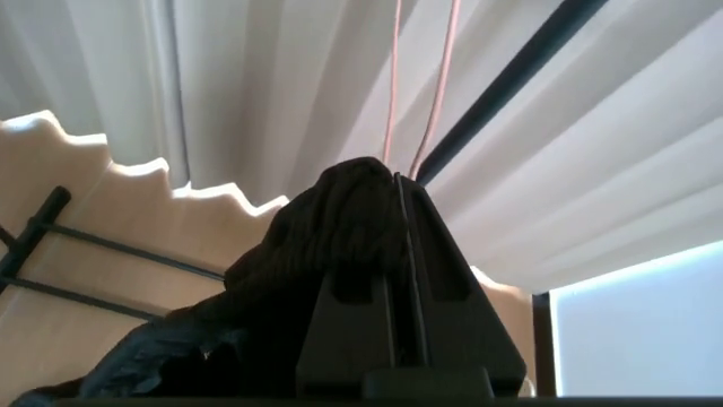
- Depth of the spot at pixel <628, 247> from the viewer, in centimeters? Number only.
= 111.2
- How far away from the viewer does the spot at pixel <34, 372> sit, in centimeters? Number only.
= 91.1
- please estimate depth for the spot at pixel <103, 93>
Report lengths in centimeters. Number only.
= 92.1
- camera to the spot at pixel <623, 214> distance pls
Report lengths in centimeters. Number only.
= 97.7
